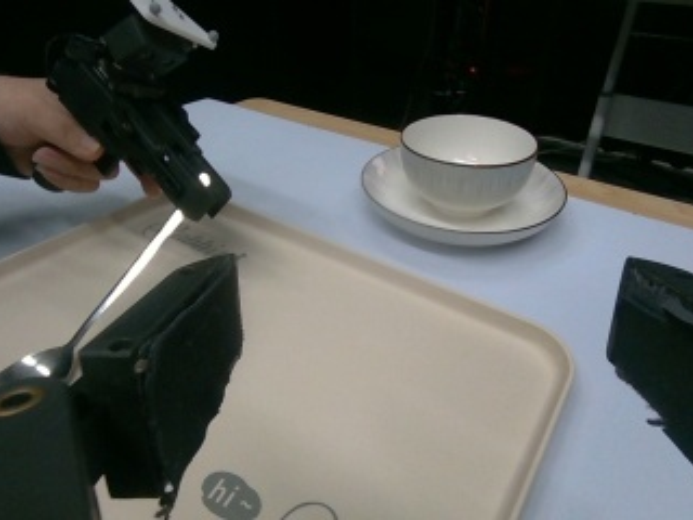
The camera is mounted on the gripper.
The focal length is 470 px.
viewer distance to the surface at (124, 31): 0.297 m.
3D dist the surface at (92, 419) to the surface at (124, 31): 0.299 m.
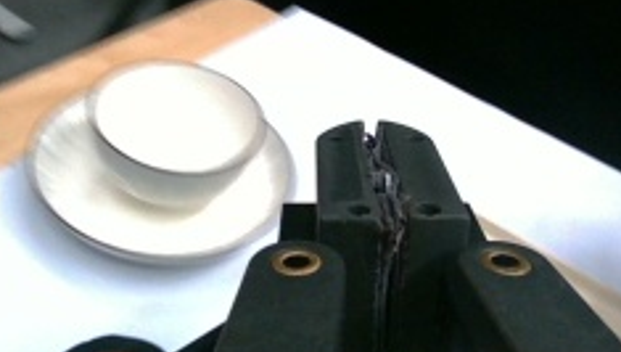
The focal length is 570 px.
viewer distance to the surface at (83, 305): 0.342 m.
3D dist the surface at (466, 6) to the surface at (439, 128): 0.679 m.
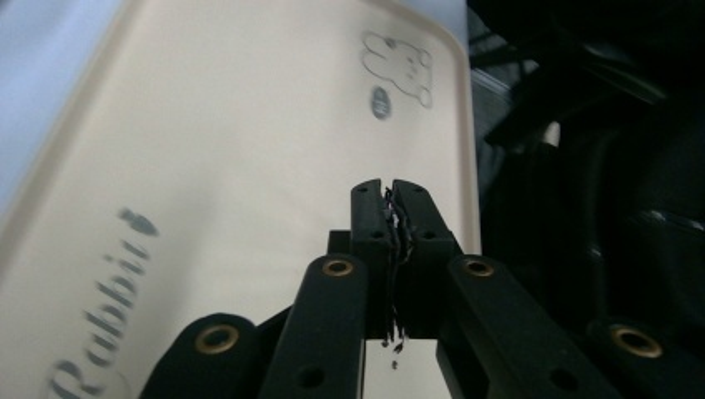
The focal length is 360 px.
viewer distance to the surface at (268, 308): 0.195 m.
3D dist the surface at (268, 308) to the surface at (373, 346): 0.066 m.
